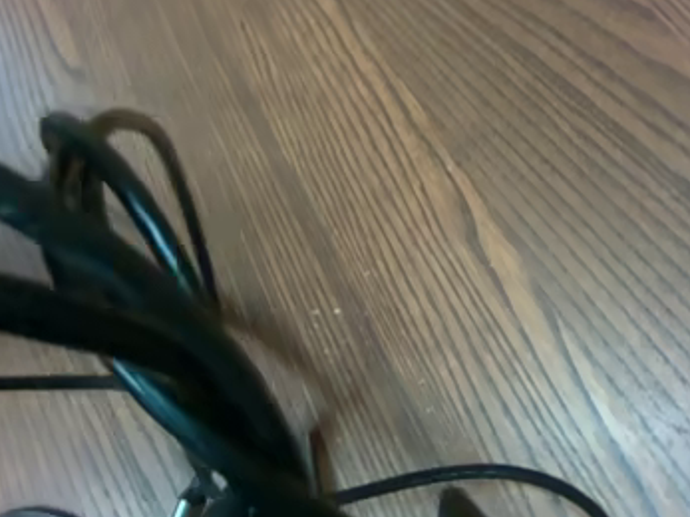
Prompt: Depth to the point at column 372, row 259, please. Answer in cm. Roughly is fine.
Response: Approximately 31 centimetres.

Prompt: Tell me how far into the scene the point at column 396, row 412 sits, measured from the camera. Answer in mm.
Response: About 281 millimetres from the camera.

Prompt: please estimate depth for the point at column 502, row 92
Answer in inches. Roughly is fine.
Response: It's 13 inches away.

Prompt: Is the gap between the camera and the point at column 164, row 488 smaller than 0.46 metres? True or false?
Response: true

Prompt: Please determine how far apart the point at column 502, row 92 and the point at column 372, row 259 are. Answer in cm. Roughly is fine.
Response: Estimated: 11 centimetres.

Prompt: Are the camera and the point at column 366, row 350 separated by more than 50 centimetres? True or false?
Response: false

